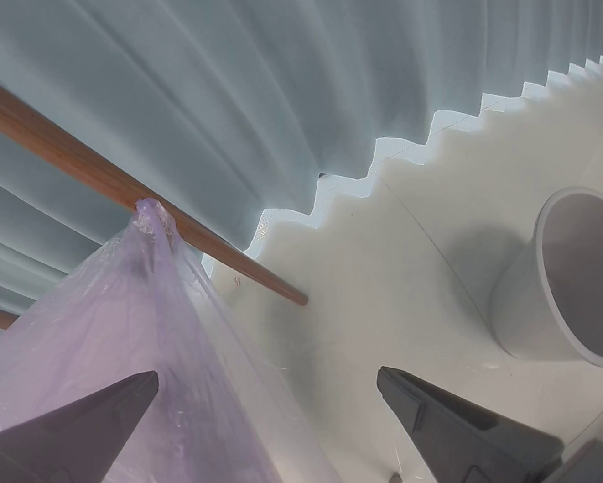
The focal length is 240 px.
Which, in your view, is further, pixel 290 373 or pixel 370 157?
pixel 370 157

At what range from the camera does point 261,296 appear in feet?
1.934

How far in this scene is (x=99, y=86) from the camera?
0.847ft

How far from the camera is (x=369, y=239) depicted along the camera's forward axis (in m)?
0.558

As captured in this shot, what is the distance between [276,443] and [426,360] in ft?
1.106

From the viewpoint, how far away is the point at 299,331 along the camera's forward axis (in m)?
0.512

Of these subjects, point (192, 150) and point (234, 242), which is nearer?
point (192, 150)

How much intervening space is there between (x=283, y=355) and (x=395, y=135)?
0.628 metres

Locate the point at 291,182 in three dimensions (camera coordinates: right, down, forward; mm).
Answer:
(-22, -134, 530)

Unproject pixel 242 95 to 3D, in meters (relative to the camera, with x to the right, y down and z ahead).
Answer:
(-0.094, -0.256, 0.366)

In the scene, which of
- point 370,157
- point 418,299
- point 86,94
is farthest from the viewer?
point 370,157

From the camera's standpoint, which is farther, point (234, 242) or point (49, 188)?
point (234, 242)

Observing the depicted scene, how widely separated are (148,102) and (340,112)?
1.195ft

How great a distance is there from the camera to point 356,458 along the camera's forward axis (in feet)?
1.102

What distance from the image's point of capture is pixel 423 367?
15.32 inches

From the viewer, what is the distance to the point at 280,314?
0.548m

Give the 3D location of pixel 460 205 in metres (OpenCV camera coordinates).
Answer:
(0.376, -0.088, 0.511)

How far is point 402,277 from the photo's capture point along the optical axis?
0.489 m

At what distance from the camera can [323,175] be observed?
2.260ft

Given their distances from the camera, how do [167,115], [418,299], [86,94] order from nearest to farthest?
[86,94], [167,115], [418,299]

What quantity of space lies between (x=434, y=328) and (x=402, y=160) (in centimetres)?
43.7

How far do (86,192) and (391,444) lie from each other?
77.0cm

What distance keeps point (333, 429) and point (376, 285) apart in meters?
0.308
